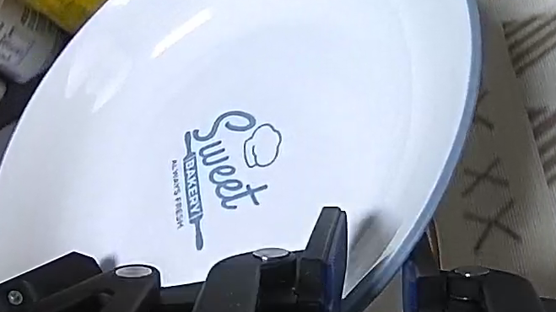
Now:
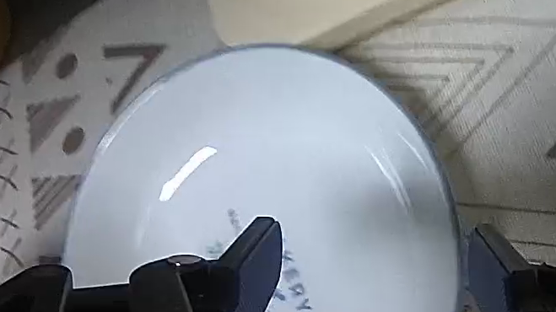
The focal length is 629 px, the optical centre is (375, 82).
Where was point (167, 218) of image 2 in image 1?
out of view
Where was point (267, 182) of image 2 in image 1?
out of view
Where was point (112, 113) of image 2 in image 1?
out of view
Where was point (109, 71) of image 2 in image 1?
out of view
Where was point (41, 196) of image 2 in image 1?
out of view
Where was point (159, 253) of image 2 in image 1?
out of view
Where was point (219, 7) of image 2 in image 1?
out of view
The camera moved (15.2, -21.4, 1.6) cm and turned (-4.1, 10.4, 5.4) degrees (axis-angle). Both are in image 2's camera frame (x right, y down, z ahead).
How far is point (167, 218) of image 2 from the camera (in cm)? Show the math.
Match in image 1: out of view, so can't triangulate
Depth by eye ≈ 25.5 cm
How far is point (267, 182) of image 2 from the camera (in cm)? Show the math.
Match in image 1: out of view, so can't triangulate
Depth by eye ≈ 24.8 cm
